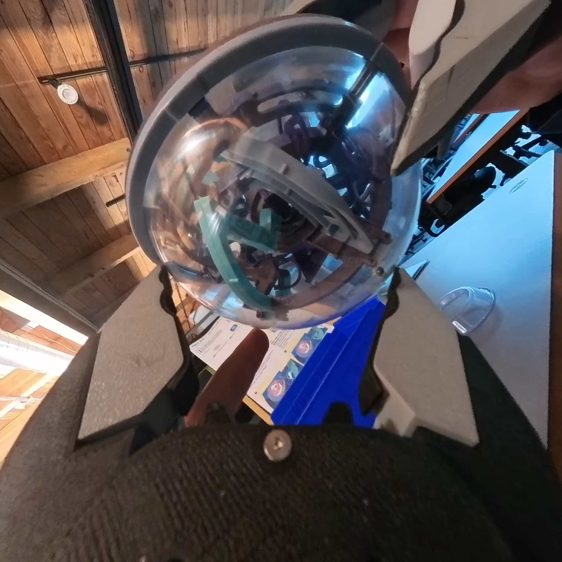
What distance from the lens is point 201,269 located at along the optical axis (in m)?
0.11

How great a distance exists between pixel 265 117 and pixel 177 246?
66mm

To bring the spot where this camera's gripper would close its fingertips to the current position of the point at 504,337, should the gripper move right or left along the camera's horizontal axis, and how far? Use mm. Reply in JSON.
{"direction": "right", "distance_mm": 260}

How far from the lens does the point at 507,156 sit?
51.93 inches

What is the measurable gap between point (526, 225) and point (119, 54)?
2488 mm

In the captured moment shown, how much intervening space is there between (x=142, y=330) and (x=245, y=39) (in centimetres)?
10.2

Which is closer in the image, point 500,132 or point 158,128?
point 158,128

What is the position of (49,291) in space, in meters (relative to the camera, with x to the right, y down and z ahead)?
(-2.743, 0.120, 2.792)

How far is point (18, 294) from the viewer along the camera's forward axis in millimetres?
1950

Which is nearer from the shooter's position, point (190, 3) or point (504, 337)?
point (504, 337)

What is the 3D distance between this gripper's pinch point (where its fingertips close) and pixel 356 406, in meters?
0.33

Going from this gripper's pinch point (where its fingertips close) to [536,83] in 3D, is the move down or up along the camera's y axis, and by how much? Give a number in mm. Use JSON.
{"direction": "up", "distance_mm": 101}

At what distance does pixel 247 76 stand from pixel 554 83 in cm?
18.5

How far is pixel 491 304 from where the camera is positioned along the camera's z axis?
0.32 meters

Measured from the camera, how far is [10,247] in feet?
7.54

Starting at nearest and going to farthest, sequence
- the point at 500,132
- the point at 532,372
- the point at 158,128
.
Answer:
the point at 158,128 < the point at 532,372 < the point at 500,132

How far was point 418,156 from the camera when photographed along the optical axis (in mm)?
83

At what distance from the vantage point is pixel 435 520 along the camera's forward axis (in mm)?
40

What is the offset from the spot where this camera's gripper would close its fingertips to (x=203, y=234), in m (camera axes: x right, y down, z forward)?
(-0.032, -0.005, -0.054)

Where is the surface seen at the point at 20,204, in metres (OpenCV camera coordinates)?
(-2.087, -0.617, 1.892)

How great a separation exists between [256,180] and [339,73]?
5.1 cm

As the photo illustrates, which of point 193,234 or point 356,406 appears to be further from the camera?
point 356,406

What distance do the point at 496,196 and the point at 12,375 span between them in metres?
5.23

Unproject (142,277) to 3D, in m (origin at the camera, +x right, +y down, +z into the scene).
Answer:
(-2.522, -0.056, 4.290)

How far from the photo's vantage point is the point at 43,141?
1981 millimetres

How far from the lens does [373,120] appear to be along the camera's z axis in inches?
3.77

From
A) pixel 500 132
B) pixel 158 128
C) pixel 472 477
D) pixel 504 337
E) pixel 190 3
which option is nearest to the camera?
pixel 472 477
